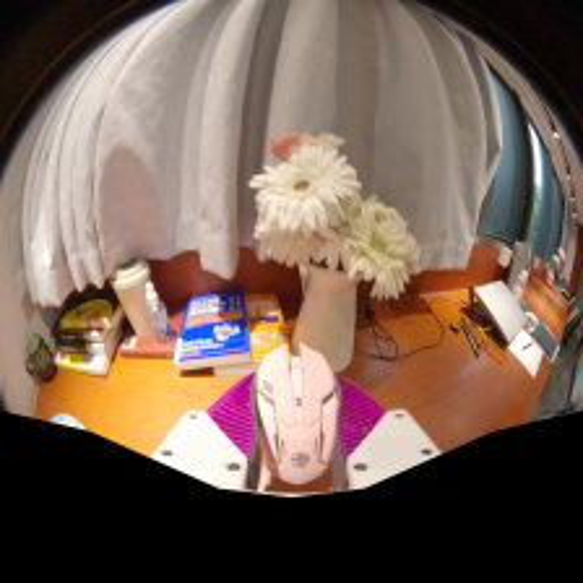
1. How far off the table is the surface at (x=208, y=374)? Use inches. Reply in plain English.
The surface at (x=208, y=374) is 0.0 inches above the table.
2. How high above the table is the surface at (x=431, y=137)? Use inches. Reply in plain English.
The surface at (x=431, y=137) is 18.0 inches above the table.
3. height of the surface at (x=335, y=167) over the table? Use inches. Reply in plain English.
The surface at (x=335, y=167) is 13.8 inches above the table.
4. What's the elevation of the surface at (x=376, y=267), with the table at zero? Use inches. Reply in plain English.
Measured up from the table, the surface at (x=376, y=267) is at 9.9 inches.
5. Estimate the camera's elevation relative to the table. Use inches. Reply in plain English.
The camera is 13.8 inches above the table.
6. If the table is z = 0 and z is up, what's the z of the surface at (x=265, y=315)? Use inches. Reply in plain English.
Measured up from the table, the surface at (x=265, y=315) is at 1.6 inches.
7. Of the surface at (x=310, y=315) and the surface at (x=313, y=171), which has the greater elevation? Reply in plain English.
Of the surface at (x=310, y=315) and the surface at (x=313, y=171), the surface at (x=313, y=171) is higher.
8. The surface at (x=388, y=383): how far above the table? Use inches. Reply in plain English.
Relative to the table, the height of the surface at (x=388, y=383) is 0.0 inches.
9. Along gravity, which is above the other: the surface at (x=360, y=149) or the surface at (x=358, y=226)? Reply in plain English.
Of the surface at (x=360, y=149) and the surface at (x=358, y=226), the surface at (x=360, y=149) is higher.
